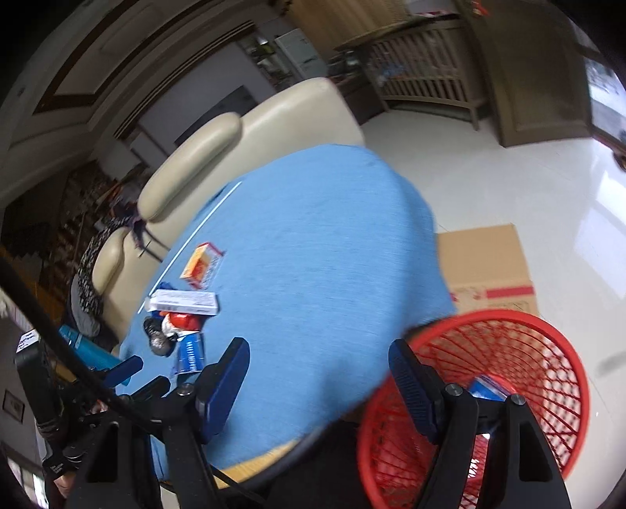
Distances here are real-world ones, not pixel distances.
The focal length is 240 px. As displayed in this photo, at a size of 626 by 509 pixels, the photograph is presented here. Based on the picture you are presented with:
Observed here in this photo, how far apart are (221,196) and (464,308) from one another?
0.80 m

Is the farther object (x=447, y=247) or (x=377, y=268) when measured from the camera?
(x=447, y=247)

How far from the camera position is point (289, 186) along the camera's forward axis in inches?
19.39

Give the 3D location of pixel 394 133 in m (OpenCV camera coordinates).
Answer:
(0.682, -1.245, 1.751)

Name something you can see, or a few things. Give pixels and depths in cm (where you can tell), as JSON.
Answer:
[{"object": "red mesh basket", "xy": [489, 315]}, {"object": "cardboard box", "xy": [485, 266], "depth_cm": 34.4}, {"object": "blue box", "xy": [489, 388], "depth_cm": 22.3}]

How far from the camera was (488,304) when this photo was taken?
0.31 metres

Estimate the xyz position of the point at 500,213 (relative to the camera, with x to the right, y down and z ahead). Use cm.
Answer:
(83.9, -28.8, 83.4)

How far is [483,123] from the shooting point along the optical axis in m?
1.21

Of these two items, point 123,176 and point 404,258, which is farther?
point 123,176

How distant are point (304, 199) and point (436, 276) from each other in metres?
0.27

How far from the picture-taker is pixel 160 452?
0.799ft

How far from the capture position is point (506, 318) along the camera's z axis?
185mm

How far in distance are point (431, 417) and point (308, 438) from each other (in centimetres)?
15.3

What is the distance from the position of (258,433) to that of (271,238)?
0.983ft

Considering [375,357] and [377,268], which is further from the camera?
[377,268]

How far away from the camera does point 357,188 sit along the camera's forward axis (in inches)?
13.92

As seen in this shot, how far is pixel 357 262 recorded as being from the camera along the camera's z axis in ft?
0.87

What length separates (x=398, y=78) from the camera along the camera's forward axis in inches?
59.37
